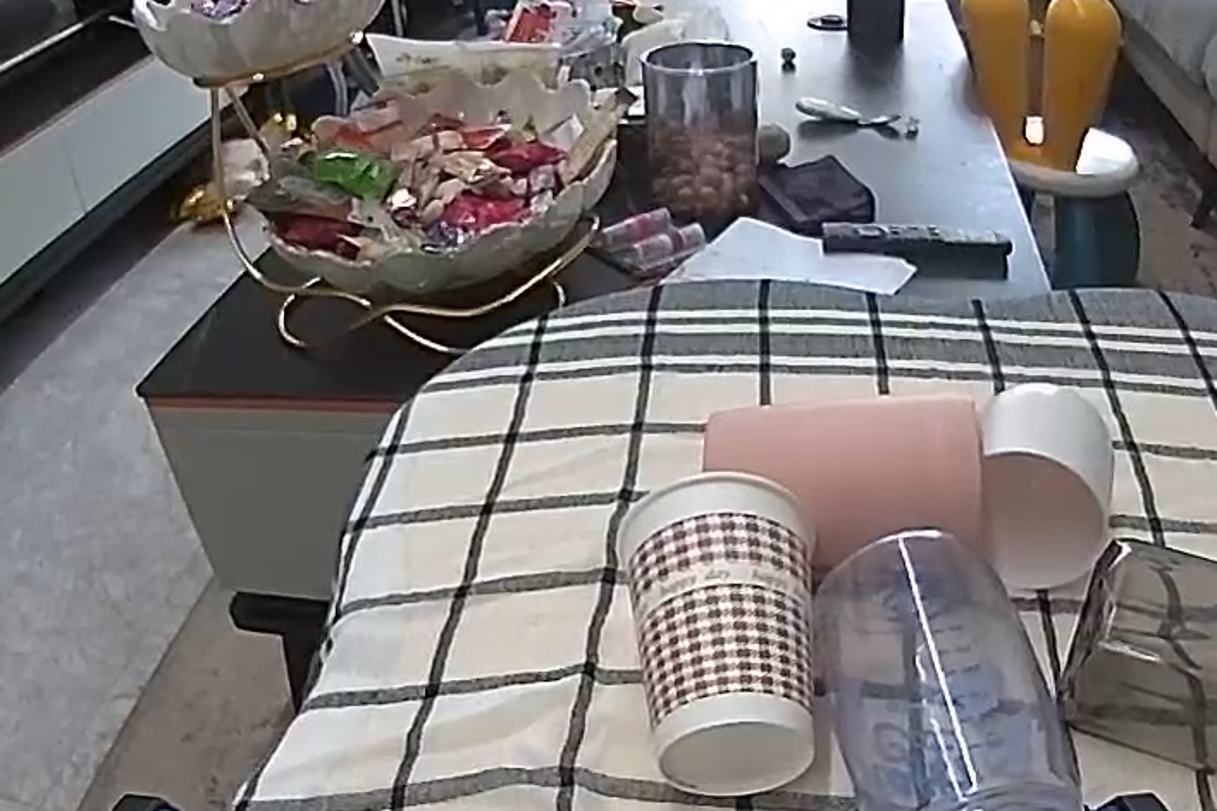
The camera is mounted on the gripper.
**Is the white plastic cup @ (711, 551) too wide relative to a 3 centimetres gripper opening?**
yep

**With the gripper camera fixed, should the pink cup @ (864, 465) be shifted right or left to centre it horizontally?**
left

